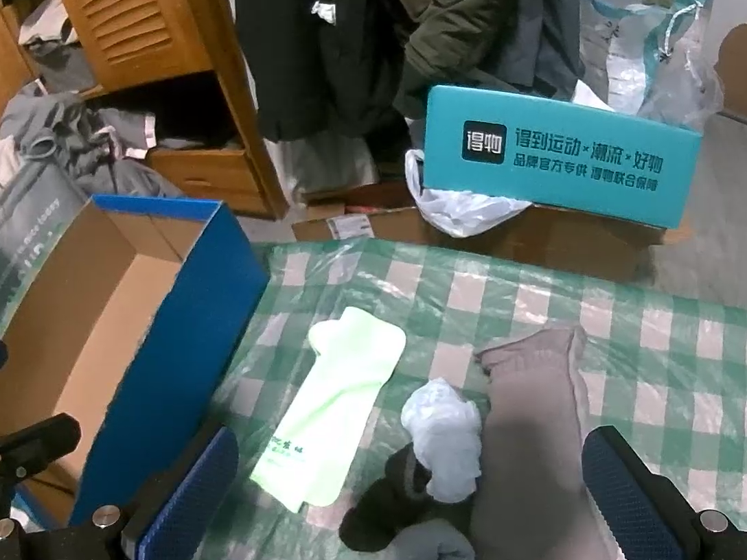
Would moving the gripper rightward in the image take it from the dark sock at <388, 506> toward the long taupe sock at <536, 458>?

yes

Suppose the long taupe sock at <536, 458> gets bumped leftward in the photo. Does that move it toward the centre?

yes

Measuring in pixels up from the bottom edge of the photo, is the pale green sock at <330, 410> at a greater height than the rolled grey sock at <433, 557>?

yes

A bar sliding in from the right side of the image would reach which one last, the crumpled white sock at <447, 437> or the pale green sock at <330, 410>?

the pale green sock

